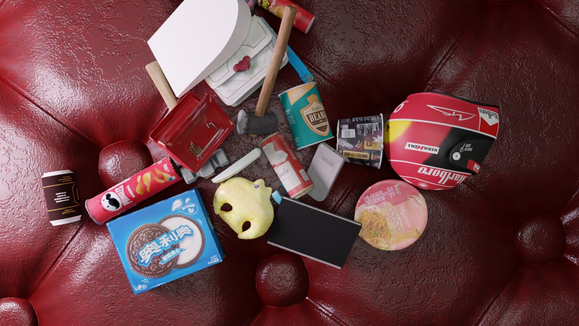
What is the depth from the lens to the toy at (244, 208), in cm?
105.7
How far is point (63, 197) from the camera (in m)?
0.99
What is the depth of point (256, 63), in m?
0.97
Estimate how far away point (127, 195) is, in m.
1.00
